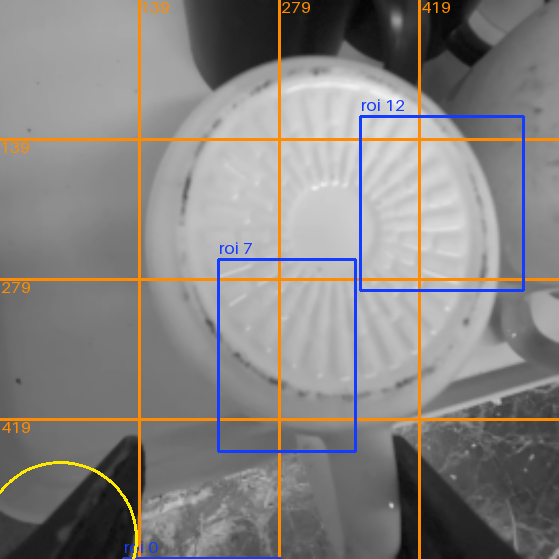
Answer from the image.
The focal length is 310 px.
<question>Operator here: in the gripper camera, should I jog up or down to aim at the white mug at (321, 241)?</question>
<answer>up</answer>
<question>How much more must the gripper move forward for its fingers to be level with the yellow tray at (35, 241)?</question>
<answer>~0.081 metres</answer>
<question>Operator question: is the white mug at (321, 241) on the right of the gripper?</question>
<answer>yes</answer>
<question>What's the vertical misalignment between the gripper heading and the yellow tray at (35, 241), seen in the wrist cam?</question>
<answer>0.037 metres up</answer>
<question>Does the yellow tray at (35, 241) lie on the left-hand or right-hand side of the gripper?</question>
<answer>left</answer>
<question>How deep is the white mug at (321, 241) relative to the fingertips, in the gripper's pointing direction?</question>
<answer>~0.008 metres</answer>
